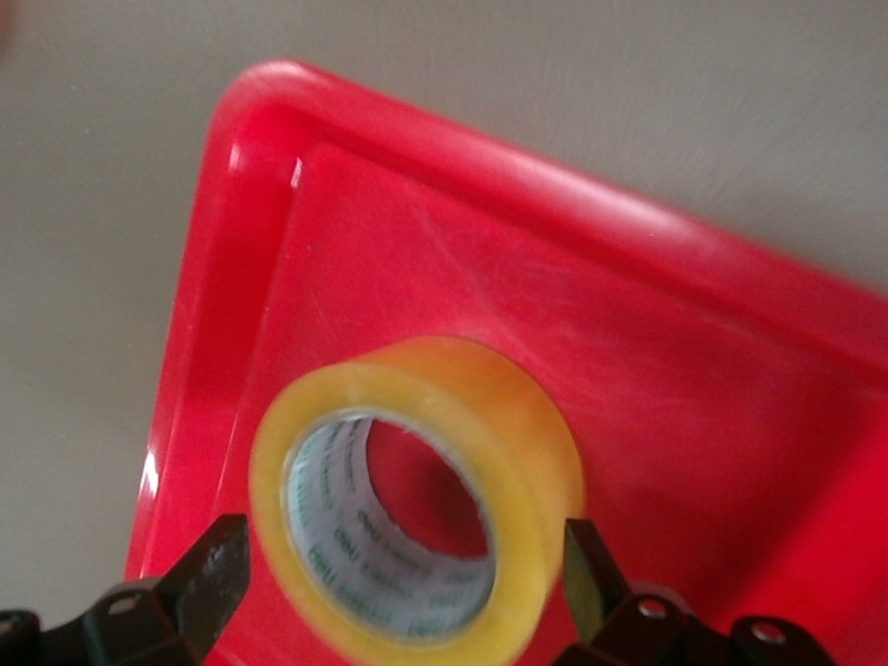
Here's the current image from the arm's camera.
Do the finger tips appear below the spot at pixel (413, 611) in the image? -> no
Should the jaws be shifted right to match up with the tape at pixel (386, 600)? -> no
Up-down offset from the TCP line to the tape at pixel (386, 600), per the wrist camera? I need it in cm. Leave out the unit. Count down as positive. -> +4.6
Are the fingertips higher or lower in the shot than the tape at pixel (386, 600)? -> higher
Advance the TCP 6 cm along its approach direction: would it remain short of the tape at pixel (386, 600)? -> no
